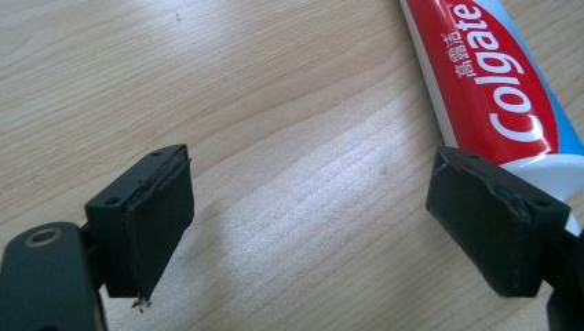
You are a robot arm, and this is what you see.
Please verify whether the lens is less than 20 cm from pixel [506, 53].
yes
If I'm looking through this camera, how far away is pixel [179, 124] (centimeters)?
approximately 13.6 cm
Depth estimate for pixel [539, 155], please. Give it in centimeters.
approximately 8.9 cm
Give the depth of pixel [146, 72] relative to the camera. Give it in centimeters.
approximately 14.9 cm
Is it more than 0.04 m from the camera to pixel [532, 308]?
yes
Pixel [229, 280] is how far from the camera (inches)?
approximately 4.3 in
